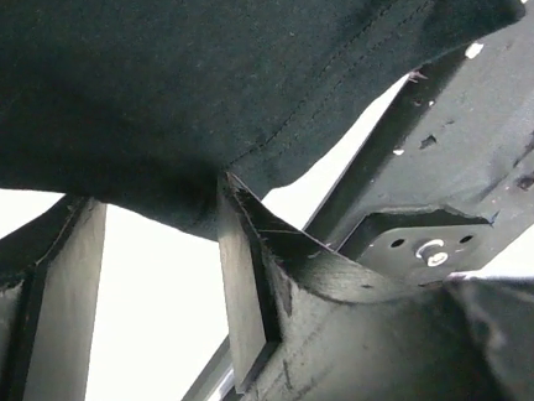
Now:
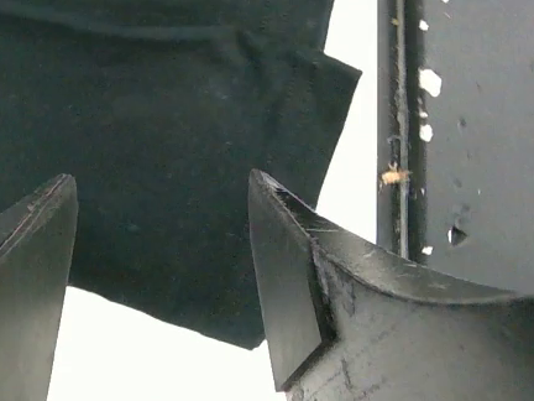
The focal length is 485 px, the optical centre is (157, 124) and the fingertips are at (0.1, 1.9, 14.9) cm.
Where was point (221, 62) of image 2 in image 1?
out of view
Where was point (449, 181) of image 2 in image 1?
[457, 97]
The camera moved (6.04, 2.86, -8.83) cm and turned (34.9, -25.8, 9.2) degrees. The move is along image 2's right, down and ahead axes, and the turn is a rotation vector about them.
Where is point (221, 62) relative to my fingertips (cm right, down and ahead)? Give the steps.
Match in image 1: out of view, so can't triangulate
Estimated depth ≈ 17.8 cm
Right of the camera = (x − centre x) × depth / focal length = (221 − 157) × 17.8 / 485 = 2.3 cm
Down from the camera = (y − centre y) × depth / focal length = (62 − 124) × 17.8 / 485 = -2.3 cm
From the fingertips = (right, down, depth) − fingertips = (2.3, -2.3, 17.8) − (0.1, 1.9, 14.9) = (2.2, -4.2, 2.9) cm
Between the fingers? no
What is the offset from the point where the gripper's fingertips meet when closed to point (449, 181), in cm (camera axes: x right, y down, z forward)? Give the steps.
Match in image 1: (457, 97)
Lens distortion: small
With the camera's turn undone = (457, 97) rotated by (-34.9, 25.8, -9.2) degrees = (1064, 395)
Disparity in x = 1064 − 449 = 615 px
Pixels from centre = 1064 − 157 = 907 px
Depth = (focal length × move right − pixels from centre × move ahead) / disparity = (485 × 6.04 − 907 × (-8.83)) / 615 = (2929.4 − (-8008.81)) / 615 = 10938.21 / 615 = 17.8 cm
Right of the camera = (x − centre x) × depth / focal length = (449 − 157) × 17.8 / 485 = 10.7 cm
Down from the camera = (y − centre y) × depth / focal length = (181 − 124) × 17.8 / 485 = 2.1 cm
From the fingertips = (right, down, depth) − fingertips = (10.7, 2.1, 17.8) − (0.1, 1.9, 14.9) = (10.6, 0.2, 2.9) cm
Between the fingers? no
